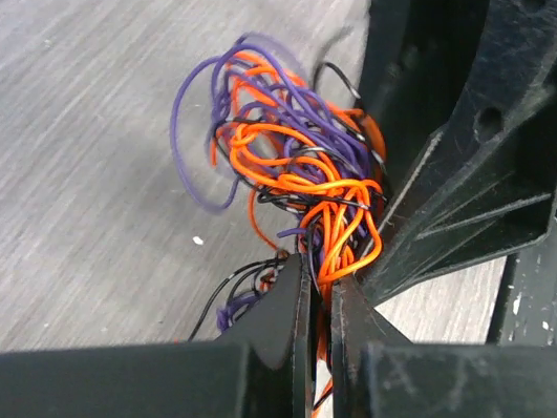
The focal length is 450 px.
Please report the distance between the lens and the surface at x=102, y=132. Give it in cm. Digits only. 25.1
Please report the distance between the lens and the surface at x=280, y=301. Give it in cm. Digits only. 10.6
Please report the distance between the lens and the surface at x=166, y=194. Give it in cm. Digits only. 25.0
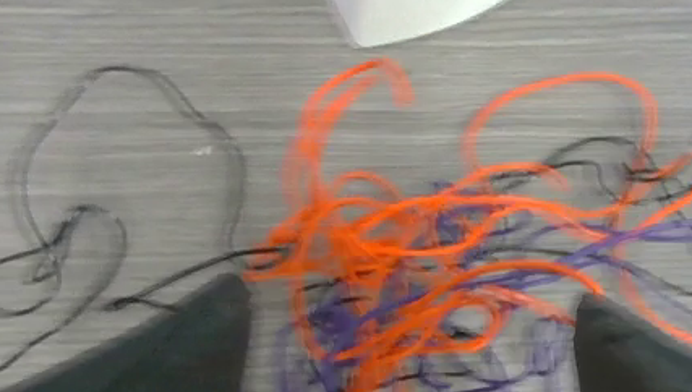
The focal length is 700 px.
Please report the distance between the lens and the surface at x=328, y=178. Give it in cm. Digits only. 26.0
Please report the distance between the lens and the surface at x=563, y=180. Give it in cm. Digits only. 26.3
Please report the distance between the lens and the surface at x=589, y=248. Give it in cm. Digits only. 25.9
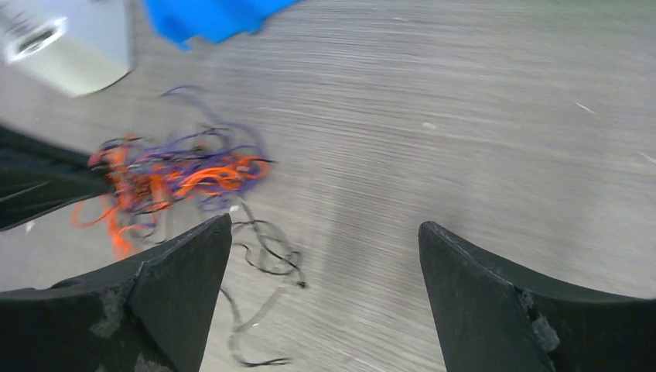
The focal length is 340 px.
Please report the distance between the lens and the surface at x=423, y=156. Give it in cm. Digits only. 24.1
Please report the distance between the lens and the surface at x=225, y=211. Give it in cm. Digits only. 29.1
Please report the distance between the lens and the surface at x=459, y=141. Give it in cm. Digits only. 23.4
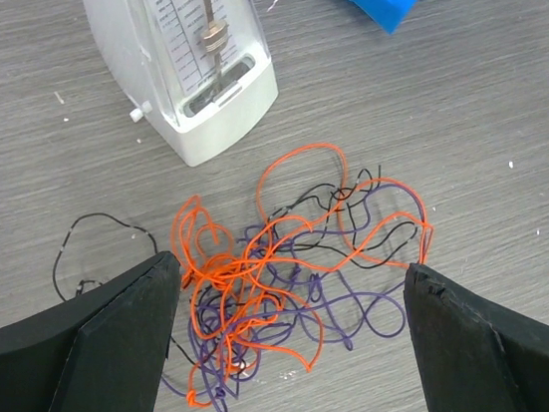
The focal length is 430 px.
Please report the distance between the lens and the surface at x=10, y=114. Give it in cm. Digits only. 33.1
Please report the distance between the lens and the surface at x=129, y=395. Give it in cm. Digits only. 10.6
Please report the distance between the lens and the surface at x=331, y=236. Give it in cm. Digits only. 33.9
